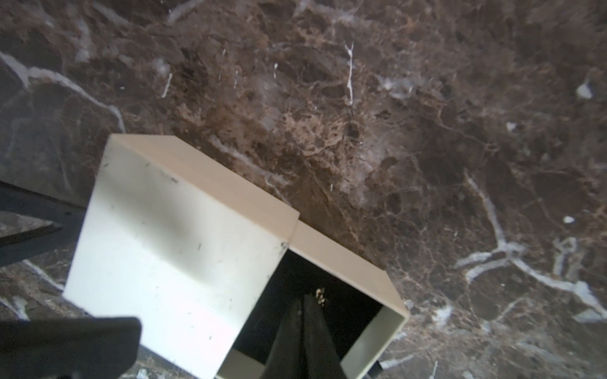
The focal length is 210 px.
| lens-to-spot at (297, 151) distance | 111 millimetres |
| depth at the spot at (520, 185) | 105 millimetres |
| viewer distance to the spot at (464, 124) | 102 millimetres |
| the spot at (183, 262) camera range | 87 millimetres |
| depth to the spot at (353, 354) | 105 millimetres |
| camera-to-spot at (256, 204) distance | 96 millimetres |
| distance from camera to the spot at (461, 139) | 103 millimetres |
